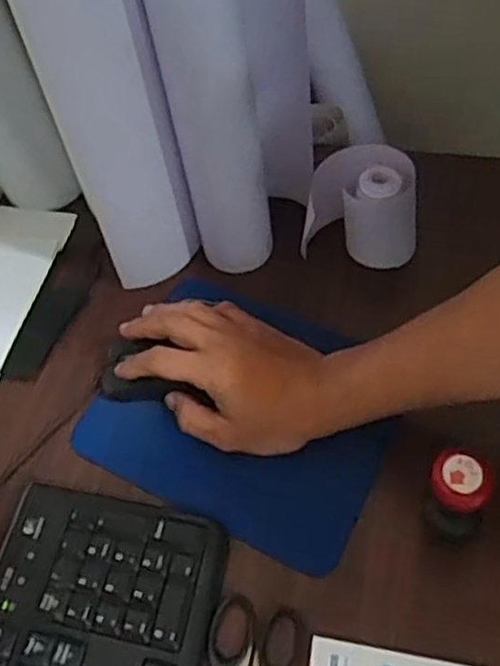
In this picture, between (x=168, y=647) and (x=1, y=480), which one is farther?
(x=1, y=480)

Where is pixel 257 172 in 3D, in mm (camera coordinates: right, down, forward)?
(6, -131, 580)

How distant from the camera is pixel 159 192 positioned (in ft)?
1.887

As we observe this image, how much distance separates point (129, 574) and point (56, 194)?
357 mm

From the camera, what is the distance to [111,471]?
54.4 cm

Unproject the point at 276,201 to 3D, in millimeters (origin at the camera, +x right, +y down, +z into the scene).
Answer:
(25, -125, 675)

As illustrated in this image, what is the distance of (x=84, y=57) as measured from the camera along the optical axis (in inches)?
18.21

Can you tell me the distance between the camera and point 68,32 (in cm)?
44.4

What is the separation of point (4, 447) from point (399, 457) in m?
0.405

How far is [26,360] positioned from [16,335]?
0.082 ft

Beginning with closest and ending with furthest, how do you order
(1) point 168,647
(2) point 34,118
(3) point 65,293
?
(1) point 168,647 < (2) point 34,118 < (3) point 65,293

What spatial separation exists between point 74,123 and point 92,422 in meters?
0.227

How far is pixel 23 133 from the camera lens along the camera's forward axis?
598 mm

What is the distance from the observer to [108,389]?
0.575m

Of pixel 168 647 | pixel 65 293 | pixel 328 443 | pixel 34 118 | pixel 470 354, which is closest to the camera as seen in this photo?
pixel 470 354

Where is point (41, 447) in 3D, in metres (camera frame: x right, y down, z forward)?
(-0.158, 0.085, 0.559)

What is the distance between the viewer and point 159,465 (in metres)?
0.535

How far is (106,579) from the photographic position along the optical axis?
0.487 meters

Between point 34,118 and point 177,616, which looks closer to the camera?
point 177,616

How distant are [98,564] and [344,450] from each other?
179 mm

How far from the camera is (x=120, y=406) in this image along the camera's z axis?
1.865ft

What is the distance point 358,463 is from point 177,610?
0.148 meters

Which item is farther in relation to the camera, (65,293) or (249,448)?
(65,293)
